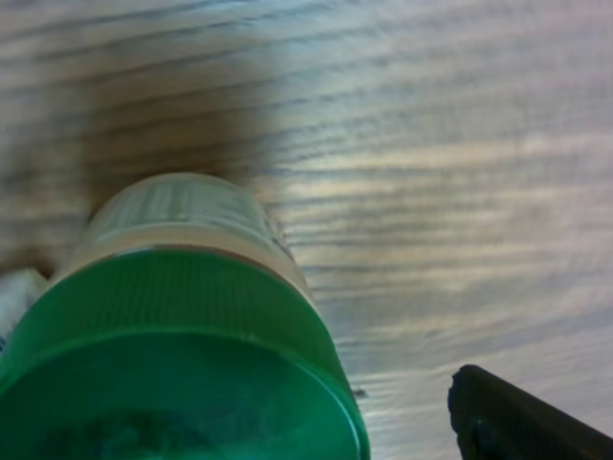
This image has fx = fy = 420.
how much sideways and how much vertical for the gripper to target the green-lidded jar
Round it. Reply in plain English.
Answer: Jog 1cm left and 3cm up.
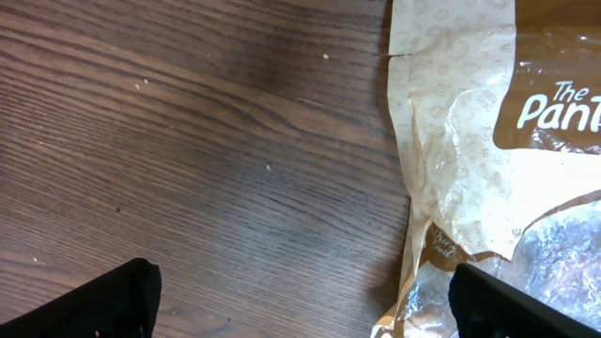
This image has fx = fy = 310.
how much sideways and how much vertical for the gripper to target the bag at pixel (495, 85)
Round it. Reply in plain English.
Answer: Jog 7cm right and 5cm up.
